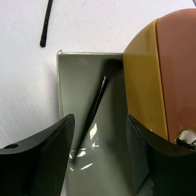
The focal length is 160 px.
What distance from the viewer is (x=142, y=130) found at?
0.338 feet

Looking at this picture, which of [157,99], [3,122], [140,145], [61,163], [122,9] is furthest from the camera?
[122,9]

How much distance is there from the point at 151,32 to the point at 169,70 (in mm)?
47

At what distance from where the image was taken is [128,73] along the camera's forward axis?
209 millimetres

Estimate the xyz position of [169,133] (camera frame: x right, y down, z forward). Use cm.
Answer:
(6.3, 3.2, 13.7)

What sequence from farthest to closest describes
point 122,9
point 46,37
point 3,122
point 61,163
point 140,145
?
point 122,9 > point 46,37 > point 3,122 > point 61,163 > point 140,145

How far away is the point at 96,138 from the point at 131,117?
0.17 metres

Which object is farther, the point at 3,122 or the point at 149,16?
the point at 149,16

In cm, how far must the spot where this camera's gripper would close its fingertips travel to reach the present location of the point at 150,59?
7.7

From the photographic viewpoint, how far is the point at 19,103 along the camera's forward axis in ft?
0.92

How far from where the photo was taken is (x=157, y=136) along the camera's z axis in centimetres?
9.2

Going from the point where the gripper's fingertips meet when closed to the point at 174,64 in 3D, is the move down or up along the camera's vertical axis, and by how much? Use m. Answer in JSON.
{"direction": "up", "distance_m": 0.046}

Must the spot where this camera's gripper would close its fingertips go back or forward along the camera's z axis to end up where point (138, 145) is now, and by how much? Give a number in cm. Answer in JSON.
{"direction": "back", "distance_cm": 5.5}

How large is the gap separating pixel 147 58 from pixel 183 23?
51mm

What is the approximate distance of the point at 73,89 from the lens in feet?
0.81

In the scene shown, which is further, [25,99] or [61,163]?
[25,99]

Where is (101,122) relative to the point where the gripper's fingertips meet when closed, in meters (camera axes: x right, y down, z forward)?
(0.005, 0.025, 0.141)

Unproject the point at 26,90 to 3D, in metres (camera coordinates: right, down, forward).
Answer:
(-0.124, -0.013, 0.283)

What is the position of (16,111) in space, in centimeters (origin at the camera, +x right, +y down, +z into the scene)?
(-13.8, 2.3, 27.7)

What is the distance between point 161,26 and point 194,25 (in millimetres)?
38

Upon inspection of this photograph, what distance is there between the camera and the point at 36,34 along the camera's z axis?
0.30 m

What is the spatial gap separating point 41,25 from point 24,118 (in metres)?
0.17

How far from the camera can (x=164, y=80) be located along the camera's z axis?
0.14m

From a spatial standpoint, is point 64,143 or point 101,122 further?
point 101,122

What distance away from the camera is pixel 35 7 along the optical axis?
30.0 cm

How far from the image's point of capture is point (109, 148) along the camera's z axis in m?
0.29

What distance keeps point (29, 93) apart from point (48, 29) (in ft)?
0.40
